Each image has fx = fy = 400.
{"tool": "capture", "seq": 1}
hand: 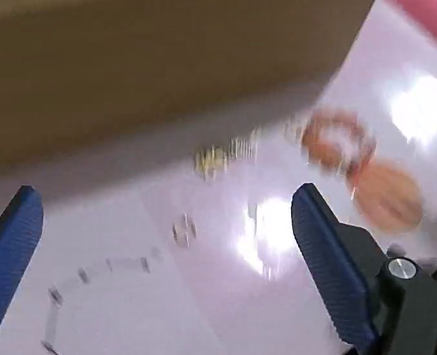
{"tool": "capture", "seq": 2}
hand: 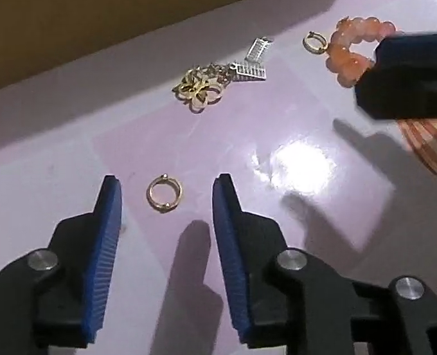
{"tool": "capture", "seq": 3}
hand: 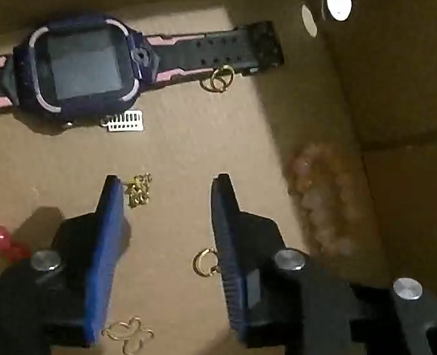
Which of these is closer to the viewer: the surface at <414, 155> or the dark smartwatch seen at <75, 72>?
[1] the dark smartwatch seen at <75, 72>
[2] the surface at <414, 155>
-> 1
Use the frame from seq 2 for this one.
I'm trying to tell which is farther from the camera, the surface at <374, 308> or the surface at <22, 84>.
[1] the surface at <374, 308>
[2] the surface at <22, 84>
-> 2
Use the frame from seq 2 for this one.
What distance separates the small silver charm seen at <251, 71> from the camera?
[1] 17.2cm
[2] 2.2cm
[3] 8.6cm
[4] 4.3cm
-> 1
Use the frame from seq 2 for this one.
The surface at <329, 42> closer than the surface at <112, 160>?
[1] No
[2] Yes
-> 1
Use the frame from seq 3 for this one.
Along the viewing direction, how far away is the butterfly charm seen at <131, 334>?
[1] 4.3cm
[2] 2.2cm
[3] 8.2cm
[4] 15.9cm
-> 4
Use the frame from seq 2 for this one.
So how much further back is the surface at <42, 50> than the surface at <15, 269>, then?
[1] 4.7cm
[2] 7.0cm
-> 2
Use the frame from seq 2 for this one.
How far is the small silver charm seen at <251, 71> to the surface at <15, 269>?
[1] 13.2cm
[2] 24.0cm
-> 1
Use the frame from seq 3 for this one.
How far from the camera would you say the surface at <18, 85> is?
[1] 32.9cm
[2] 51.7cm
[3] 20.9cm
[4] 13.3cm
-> 4
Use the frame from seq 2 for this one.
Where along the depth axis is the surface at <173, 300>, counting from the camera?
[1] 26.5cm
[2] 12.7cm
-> 2
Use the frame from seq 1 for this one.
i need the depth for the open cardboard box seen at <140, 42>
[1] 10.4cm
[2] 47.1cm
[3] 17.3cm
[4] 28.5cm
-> 3
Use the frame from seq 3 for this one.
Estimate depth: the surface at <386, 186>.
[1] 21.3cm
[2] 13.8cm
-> 1
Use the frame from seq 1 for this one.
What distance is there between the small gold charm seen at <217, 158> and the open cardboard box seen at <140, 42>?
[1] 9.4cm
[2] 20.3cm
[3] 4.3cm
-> 1
